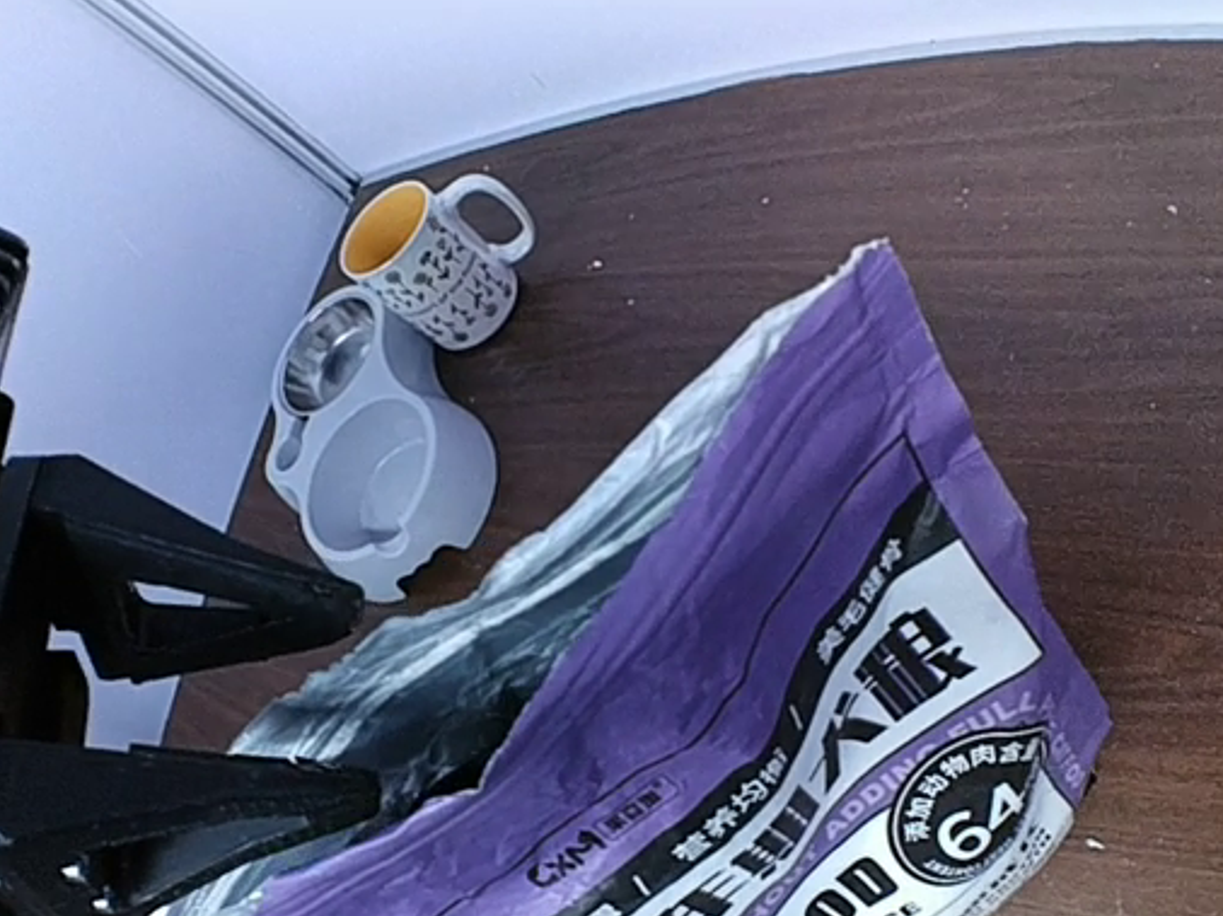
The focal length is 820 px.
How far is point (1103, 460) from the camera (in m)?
0.34
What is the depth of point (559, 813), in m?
0.17
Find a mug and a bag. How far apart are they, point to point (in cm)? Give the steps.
Mug: pixel (409, 250), depth ≈ 55.0 cm
Bag: pixel (806, 745), depth ≈ 18.5 cm
Offset in the image plane ≈ 28.4 cm
Depth offset = 55.0 − 18.5 = 36.5 cm
Straight-line distance = √(offset in the image plane² + depth offset²) = √(28.4² + 36.5²) = 46.2 cm
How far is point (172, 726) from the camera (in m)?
0.72
